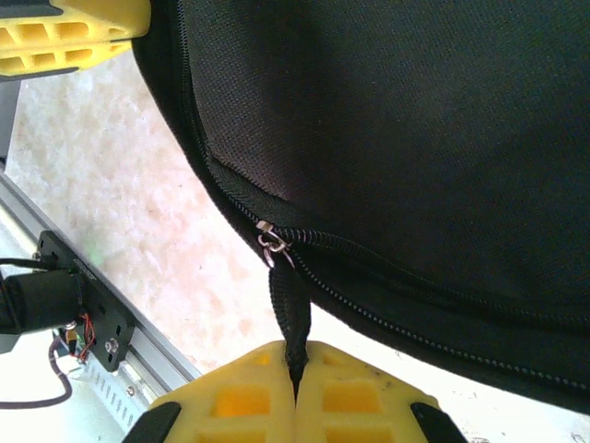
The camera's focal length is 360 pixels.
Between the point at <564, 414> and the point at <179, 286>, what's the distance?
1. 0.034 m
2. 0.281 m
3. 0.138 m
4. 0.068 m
2
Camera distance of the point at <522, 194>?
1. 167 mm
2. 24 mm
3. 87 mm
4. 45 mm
1
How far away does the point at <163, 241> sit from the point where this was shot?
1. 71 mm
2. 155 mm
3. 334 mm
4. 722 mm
3
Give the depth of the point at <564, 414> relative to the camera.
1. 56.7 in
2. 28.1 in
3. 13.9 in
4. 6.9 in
4
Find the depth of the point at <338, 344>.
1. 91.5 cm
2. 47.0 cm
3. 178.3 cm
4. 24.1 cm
4
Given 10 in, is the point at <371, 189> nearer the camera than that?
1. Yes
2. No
1
